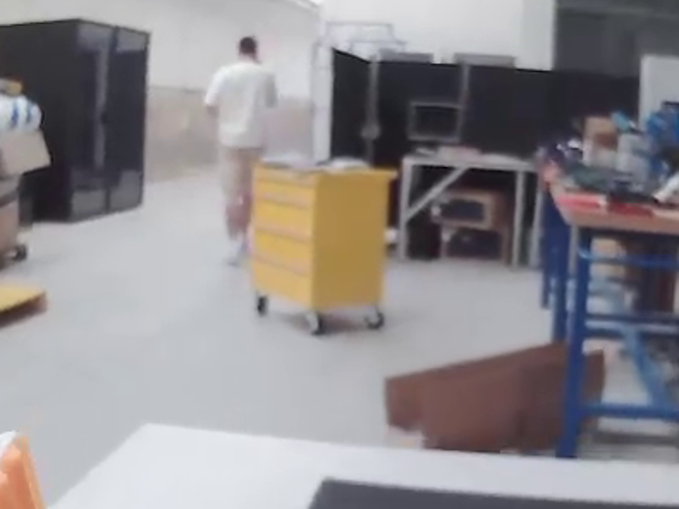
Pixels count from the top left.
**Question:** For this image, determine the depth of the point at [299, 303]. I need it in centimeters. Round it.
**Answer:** Approximately 488cm

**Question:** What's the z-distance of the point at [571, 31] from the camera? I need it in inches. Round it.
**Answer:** Approximately 283in

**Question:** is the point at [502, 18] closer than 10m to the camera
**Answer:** Yes

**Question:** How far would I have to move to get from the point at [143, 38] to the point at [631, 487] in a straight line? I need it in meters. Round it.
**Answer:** Approximately 8.19m

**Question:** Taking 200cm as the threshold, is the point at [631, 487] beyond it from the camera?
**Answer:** No

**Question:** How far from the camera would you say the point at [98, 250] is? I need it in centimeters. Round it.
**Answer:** Approximately 696cm

